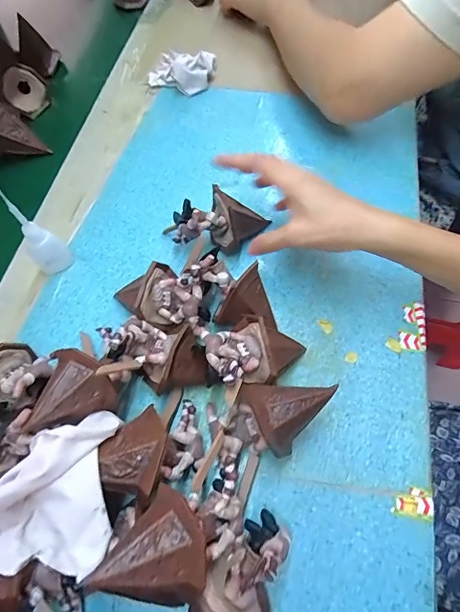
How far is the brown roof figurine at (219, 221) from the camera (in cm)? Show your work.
Edges: (184, 199), (247, 241)
Physical span ≈ 8.0 cm
Span in pixels = sqrt((247 - 184)^2 + (241 - 199)^2) = 76 px
Focal length ≈ 370 px
Distance from the camera = focal length * physical span / span in pixels = 370 * 8.0 / 76 = 38.9 cm
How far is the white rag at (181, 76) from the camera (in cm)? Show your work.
Edges: (148, 74), (214, 74)
Physical span ≈ 9.6 cm
Span in pixels = 214 - 148 = 66 px
Distance from the camera = focal length * physical span / span in pixels = 370 * 9.6 / 66 = 53.8 cm
